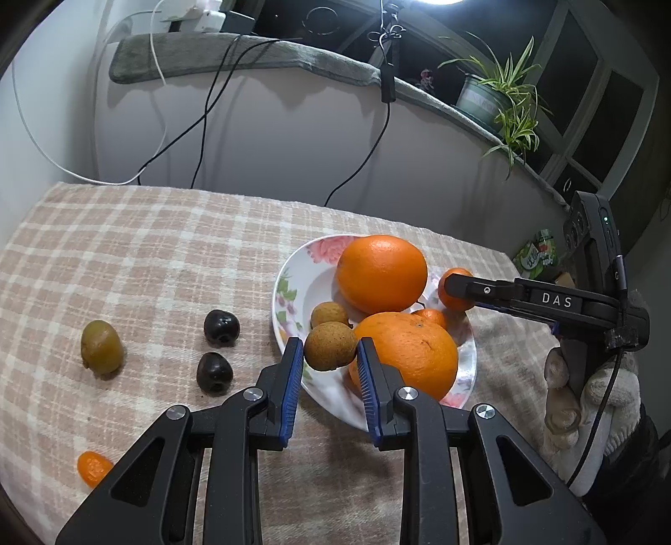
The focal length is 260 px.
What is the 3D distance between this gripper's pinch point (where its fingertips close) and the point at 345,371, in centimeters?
5.0

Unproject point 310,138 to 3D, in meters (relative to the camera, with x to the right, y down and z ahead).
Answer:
(-0.033, -0.234, 0.382)

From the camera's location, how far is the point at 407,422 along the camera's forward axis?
0.226ft

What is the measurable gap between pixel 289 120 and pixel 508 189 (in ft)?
1.801

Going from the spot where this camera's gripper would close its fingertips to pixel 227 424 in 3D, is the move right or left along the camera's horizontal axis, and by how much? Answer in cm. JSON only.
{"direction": "left", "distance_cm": 3.0}

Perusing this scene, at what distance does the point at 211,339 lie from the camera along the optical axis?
0.501ft

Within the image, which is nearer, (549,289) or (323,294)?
(549,289)

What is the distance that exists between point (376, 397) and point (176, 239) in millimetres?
217

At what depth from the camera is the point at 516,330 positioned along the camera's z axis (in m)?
0.291

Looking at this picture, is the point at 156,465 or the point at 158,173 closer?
the point at 156,465

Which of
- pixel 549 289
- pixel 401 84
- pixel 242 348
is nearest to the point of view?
pixel 549 289

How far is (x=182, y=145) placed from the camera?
337mm

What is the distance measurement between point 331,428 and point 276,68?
1.424ft

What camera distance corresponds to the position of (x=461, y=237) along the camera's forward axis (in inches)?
24.99

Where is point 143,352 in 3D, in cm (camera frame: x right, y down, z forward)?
(-12.7, 5.0, 13.6)

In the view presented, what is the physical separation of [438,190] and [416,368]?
0.488 metres

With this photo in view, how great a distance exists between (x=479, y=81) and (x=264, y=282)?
0.559 metres

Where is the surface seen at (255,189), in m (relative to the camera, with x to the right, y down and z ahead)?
(-0.138, -0.163, 0.437)

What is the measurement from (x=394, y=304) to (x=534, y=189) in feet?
2.238

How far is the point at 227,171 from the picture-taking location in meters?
0.397

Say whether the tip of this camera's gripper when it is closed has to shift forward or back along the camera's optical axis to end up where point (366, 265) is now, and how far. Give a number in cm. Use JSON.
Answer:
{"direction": "forward", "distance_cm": 5.3}

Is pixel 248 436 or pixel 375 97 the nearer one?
pixel 248 436

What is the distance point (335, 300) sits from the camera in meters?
0.216

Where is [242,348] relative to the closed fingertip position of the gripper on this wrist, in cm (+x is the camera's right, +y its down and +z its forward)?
(-6.1, 1.3, 3.8)

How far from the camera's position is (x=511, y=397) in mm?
209

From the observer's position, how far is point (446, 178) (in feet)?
1.587

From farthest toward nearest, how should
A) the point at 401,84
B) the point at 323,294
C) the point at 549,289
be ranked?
the point at 401,84, the point at 323,294, the point at 549,289
